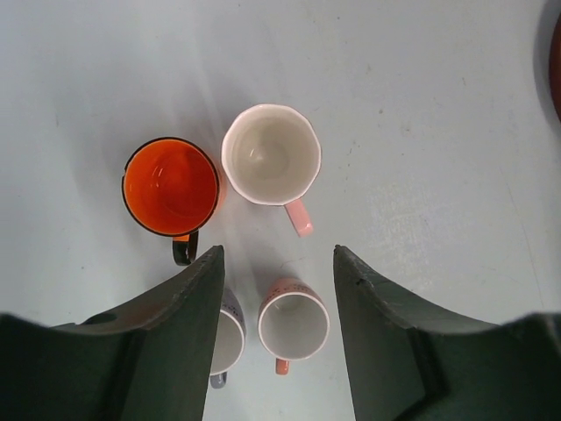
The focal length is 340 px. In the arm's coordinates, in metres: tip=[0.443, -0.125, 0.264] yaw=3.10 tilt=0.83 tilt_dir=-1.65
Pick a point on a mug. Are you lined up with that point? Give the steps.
Mug: at (272, 149)
Spot straight below the gripper: (273, 217)
Error right in the image: about -0.001 m
Error up in the image: about 0.077 m
Image right, in the arm's axes = (cos(yaw), sin(yaw)) = (cos(3.10), sin(3.10)) = (-0.999, 0.042)
Image up, in the arm's axes = (-sin(yaw), cos(yaw)) = (-0.042, -0.999)
Move = error right * image right + error up * image up = -0.001 * (-0.999, 0.042) + 0.077 * (-0.042, -0.999) = (-0.002, -0.077) m
Target = tip + move = (0.443, -0.125) + (-0.002, -0.077) = (0.441, -0.202) m
Length of the move = sqrt((-0.002)^2 + (-0.077)^2) = 0.077 m
Lined up (within 0.02 m)? 0.077 >= 0.02, so no
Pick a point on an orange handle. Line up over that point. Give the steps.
Orange handle: at (281, 370)
Spot straight below the gripper: (273, 217)
Error right in the image: about 0.006 m
Error up in the image: about -0.151 m
Image right, in the arm's axes = (cos(yaw), sin(yaw)) = (cos(3.10), sin(3.10)) = (-0.999, 0.042)
Image up, in the arm's axes = (-sin(yaw), cos(yaw)) = (-0.042, -0.999)
Move = error right * image right + error up * image up = 0.006 * (-0.999, 0.042) + (-0.151) * (-0.042, -0.999) = (0.000, 0.151) m
Target = tip + move = (0.443, -0.125) + (0.000, 0.151) = (0.443, 0.026) m
Length of the move = sqrt(0.000^2 + 0.151^2) = 0.151 m
Lined up before moving (within 0.02 m)? 0.151 >= 0.02, so no
